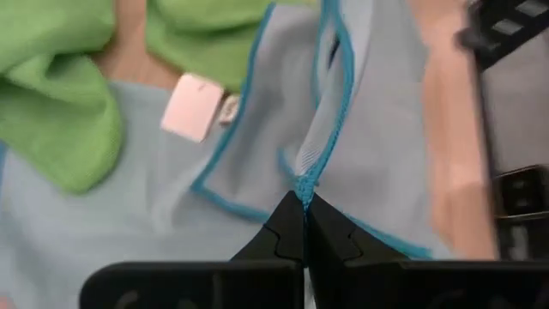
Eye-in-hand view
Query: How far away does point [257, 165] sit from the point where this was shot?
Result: Approximately 21.4 cm.
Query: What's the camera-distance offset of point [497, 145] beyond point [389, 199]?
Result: Approximately 8.2 cm.
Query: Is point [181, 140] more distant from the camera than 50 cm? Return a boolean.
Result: False
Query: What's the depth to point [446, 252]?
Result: Approximately 22.9 cm.
